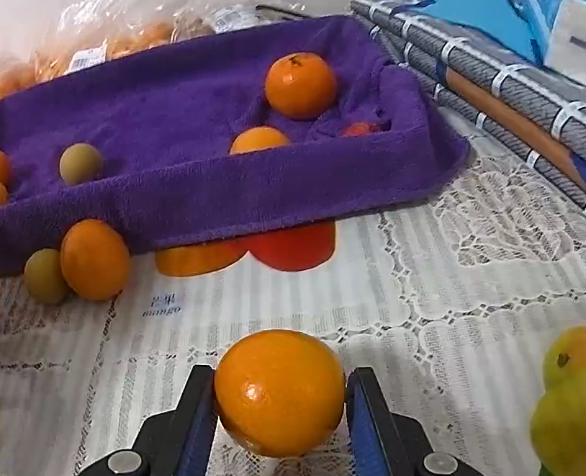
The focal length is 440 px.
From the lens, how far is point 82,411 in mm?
141

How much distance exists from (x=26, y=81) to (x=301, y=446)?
0.509 meters

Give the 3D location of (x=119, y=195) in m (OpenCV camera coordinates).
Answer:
(-0.075, -0.019, 0.183)

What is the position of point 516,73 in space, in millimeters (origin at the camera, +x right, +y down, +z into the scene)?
(114, -85, 194)

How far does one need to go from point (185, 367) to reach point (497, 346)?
11.1 centimetres

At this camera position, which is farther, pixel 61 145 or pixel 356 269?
pixel 61 145

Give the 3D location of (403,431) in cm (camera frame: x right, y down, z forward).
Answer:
(2.4, 4.1, 8.7)

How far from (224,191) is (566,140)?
0.509ft

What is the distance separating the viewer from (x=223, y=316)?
16.7cm

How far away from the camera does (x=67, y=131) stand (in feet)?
1.039

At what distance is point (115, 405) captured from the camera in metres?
0.142

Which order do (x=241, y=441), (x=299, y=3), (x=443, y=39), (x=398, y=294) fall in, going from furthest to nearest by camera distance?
(x=299, y=3)
(x=443, y=39)
(x=398, y=294)
(x=241, y=441)

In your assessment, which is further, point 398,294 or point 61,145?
point 61,145

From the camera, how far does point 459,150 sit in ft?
0.701

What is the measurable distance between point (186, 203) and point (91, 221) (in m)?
0.044

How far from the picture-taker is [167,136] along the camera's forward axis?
0.272 m

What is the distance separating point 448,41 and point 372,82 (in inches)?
2.10

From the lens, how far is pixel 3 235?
189 mm

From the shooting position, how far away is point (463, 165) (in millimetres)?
215

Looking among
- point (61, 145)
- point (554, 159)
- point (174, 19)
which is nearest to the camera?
point (554, 159)

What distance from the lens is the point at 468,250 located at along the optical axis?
172mm

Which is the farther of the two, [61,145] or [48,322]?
[61,145]

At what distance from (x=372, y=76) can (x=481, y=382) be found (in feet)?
0.582
